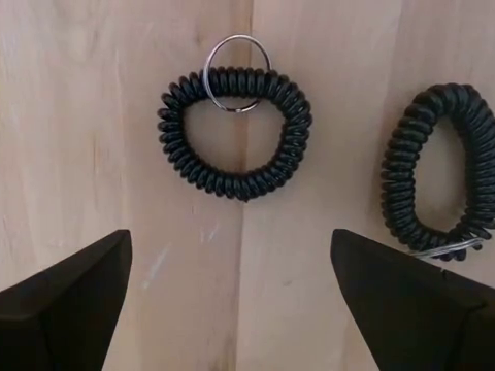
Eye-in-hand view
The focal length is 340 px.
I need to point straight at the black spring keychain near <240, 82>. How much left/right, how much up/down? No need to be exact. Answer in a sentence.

It needs 0 in right and 2 in up.

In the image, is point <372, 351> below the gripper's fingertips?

Yes.

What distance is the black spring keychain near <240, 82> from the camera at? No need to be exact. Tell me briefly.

Roughly 4 in from the viewpoint.

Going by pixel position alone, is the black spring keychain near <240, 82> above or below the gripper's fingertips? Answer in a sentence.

In the photo, the black spring keychain near <240, 82> is above the gripper's fingertips.

